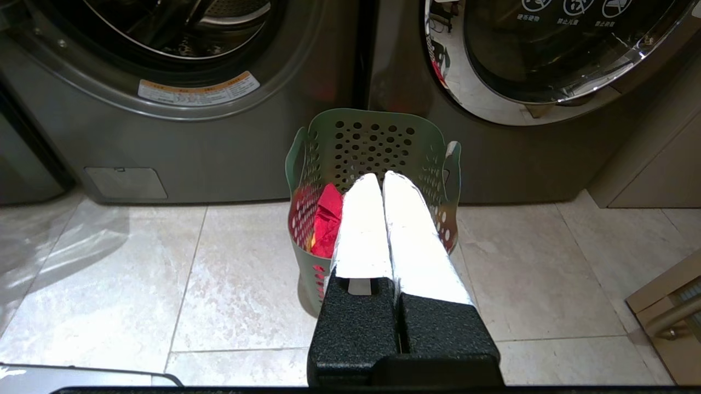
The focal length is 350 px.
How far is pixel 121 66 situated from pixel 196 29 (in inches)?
18.92

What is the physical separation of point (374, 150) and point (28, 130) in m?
0.798

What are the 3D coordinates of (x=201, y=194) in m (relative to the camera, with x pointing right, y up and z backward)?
(-0.396, 0.007, -0.933)

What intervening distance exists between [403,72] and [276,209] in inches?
20.01

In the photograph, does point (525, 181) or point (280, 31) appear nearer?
point (280, 31)

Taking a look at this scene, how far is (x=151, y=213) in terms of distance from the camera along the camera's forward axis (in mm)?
941

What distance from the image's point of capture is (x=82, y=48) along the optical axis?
0.657 m

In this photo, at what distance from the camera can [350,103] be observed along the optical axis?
81.3 cm

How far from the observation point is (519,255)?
0.939 m

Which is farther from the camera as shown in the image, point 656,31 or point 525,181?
point 525,181

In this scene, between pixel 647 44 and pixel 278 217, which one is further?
pixel 278 217

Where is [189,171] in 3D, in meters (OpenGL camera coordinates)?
(-0.397, 0.063, -0.869)

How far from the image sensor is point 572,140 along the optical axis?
2.856 feet

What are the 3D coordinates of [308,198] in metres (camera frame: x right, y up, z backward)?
(-0.091, -0.004, -0.758)

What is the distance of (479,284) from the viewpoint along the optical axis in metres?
0.874

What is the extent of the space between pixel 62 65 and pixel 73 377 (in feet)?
1.835

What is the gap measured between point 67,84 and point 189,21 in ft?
1.690

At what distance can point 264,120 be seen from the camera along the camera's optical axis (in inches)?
31.19

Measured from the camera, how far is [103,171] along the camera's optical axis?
84.3 cm

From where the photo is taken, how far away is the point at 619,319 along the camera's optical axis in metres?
0.842

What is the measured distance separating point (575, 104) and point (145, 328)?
104.8 cm
